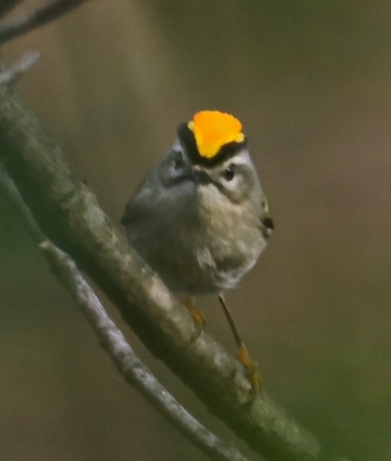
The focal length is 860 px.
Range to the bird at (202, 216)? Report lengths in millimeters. Its depth is about 233 mm.
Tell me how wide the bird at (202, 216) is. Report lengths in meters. Best guess: 0.041 m.
